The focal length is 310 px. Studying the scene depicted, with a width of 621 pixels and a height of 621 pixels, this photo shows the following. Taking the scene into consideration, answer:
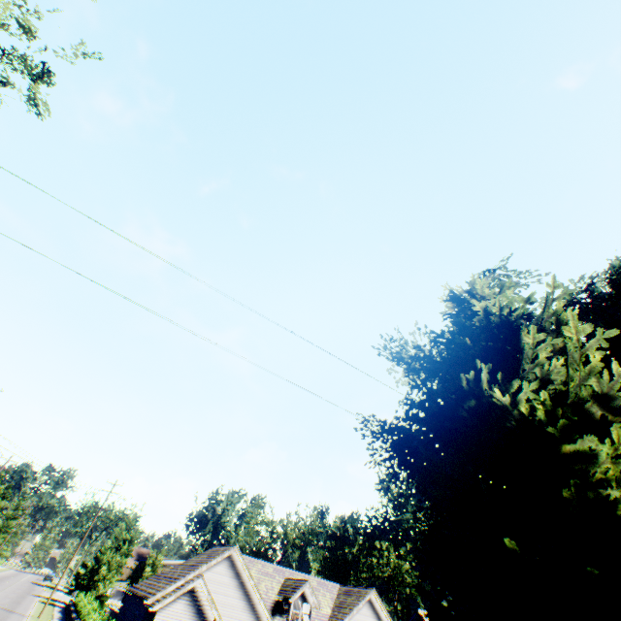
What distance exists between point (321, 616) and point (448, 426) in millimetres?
35109

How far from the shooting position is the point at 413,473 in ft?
28.8

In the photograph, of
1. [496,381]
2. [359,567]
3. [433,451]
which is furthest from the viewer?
[359,567]

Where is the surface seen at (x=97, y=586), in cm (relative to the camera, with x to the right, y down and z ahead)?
(-2784, 3609, 4059)

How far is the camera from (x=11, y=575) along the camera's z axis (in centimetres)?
6369

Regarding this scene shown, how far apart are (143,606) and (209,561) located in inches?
194

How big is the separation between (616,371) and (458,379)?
6.83 ft

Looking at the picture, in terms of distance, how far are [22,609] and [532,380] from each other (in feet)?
169

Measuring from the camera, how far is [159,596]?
22250 mm

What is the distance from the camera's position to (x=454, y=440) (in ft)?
15.9

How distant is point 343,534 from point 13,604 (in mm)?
66920

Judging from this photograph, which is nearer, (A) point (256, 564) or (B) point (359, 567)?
(A) point (256, 564)

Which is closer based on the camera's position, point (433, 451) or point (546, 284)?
point (546, 284)

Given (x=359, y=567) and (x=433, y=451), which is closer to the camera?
(x=433, y=451)

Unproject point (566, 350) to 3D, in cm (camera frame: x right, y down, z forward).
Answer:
(373, 59, 453)

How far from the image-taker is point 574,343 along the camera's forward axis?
4582 millimetres

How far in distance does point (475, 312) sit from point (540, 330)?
1.17 meters

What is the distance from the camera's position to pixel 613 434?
3736 mm

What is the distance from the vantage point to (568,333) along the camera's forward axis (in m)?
4.62

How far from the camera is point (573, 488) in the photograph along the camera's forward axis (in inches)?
134

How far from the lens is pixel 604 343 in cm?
441

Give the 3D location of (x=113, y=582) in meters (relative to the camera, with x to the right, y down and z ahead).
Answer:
(-28.74, 39.61, 45.19)

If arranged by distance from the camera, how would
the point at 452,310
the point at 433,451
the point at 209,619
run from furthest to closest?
1. the point at 209,619
2. the point at 433,451
3. the point at 452,310
